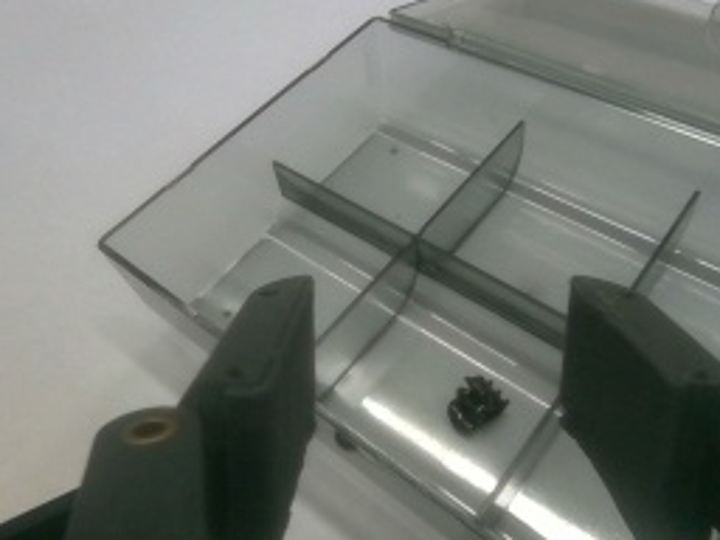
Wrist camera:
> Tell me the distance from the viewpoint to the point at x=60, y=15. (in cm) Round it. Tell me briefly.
Looking through the camera, the point at x=60, y=15 is about 34 centimeters away.
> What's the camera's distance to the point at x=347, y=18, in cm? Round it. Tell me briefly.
The range from the camera to the point at x=347, y=18 is 30 centimeters.
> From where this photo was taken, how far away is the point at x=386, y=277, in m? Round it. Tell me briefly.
The point at x=386, y=277 has a depth from the camera of 0.18 meters.
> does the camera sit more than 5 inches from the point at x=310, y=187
Yes
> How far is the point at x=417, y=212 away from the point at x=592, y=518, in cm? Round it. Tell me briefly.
Measured point to point, the point at x=417, y=212 and the point at x=592, y=518 are 11 centimeters apart.
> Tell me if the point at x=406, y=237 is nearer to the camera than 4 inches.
No
